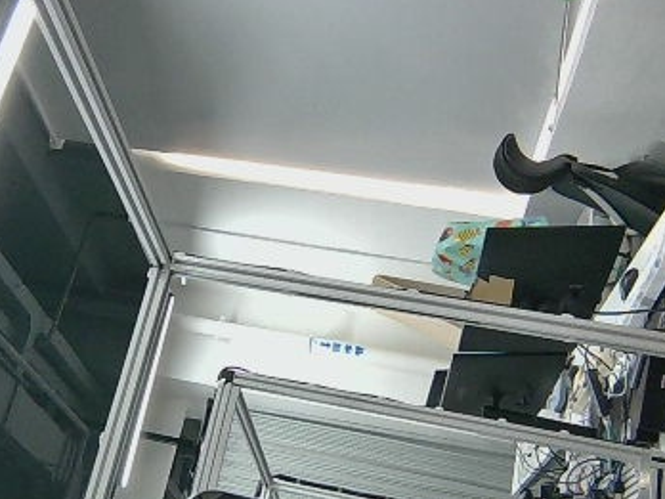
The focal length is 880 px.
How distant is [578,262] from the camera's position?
2.24 m

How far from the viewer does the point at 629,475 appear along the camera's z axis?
201.1 centimetres

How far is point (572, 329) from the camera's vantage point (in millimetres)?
1429

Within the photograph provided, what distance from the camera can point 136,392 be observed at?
4.550ft

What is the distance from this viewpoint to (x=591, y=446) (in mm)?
1968

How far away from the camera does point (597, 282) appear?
7.381 feet

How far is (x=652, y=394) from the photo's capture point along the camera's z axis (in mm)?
2058

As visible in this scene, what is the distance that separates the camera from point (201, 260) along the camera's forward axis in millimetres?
1474
